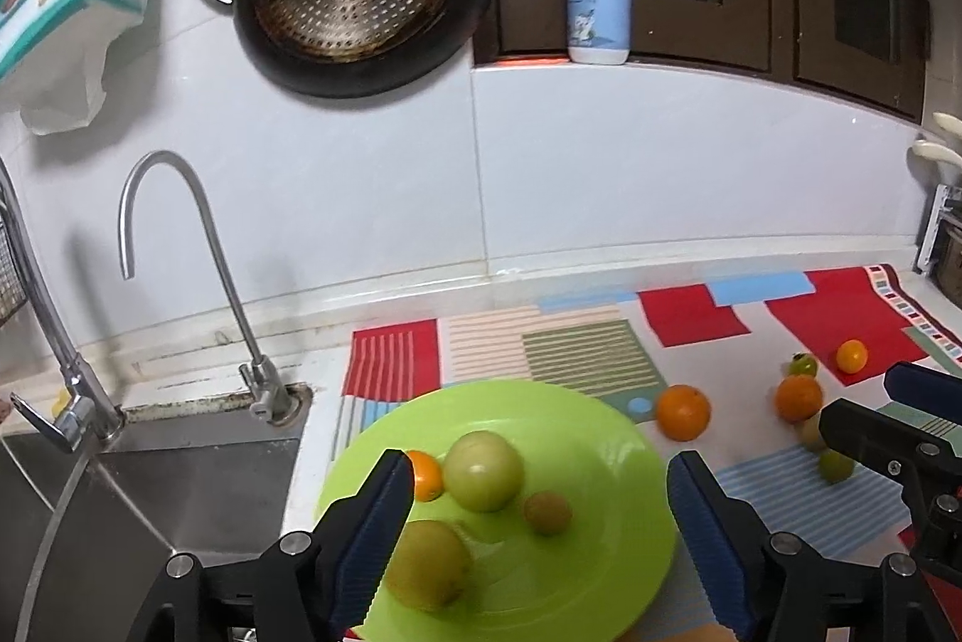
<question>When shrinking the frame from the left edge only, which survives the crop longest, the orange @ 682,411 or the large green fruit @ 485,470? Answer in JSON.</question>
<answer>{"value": "the orange"}</answer>
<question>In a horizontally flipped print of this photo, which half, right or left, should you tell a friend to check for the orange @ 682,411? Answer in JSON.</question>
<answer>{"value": "left"}</answer>
